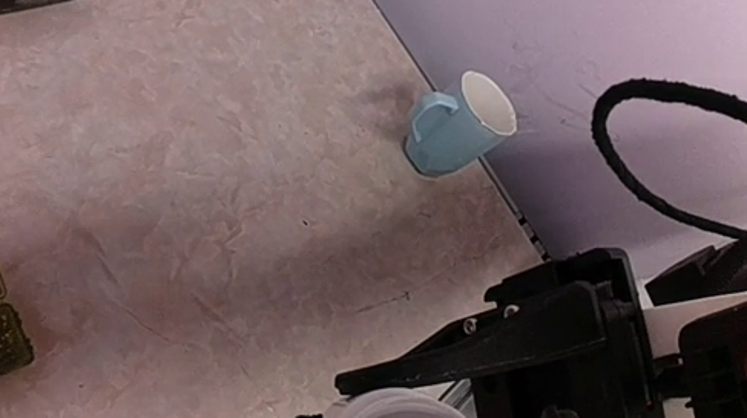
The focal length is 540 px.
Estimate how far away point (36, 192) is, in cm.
31.5
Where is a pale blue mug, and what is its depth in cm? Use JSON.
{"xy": [459, 123], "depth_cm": 54.7}
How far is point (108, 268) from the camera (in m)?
0.330
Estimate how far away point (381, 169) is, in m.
0.574
